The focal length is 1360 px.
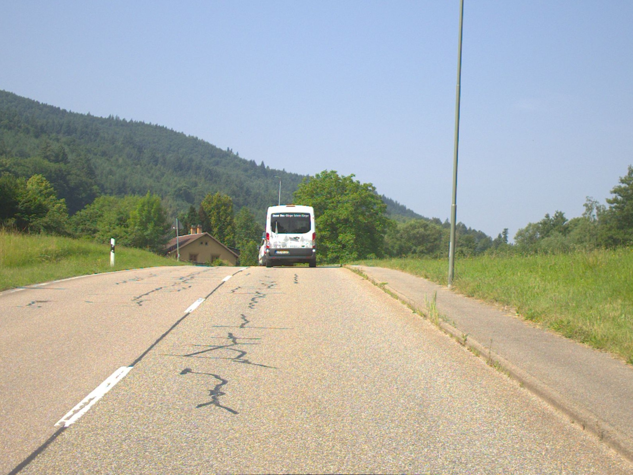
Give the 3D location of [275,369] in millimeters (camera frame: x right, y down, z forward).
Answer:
(-412, 1325, 13734)

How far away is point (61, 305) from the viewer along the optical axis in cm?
2280

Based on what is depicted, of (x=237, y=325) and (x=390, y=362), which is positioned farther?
(x=237, y=325)

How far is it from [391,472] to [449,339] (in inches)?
363

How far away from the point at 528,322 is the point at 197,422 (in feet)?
34.2

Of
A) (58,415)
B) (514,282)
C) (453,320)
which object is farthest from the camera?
(514,282)

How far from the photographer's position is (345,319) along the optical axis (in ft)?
68.0

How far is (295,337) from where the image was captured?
1768cm

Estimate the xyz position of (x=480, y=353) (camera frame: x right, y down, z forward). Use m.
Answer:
(1.89, 1.33, 15.63)

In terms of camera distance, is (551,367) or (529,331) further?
(529,331)

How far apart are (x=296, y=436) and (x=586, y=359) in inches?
235

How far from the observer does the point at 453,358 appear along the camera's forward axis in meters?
15.1

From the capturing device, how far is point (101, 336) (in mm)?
17211

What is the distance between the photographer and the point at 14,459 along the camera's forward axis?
8.43 m

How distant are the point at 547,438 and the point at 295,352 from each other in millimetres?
6158

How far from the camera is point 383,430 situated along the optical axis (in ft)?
32.3

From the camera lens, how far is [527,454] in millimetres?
8967

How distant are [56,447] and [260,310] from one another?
45.2ft

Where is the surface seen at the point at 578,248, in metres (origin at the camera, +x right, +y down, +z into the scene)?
(5.97, 0.24, 30.87)

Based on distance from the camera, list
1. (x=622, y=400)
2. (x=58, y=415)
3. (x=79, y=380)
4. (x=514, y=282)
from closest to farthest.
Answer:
(x=58, y=415)
(x=622, y=400)
(x=79, y=380)
(x=514, y=282)

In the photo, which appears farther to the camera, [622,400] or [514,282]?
[514,282]

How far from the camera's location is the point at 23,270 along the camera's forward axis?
33.3 metres

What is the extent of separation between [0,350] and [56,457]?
6970 mm
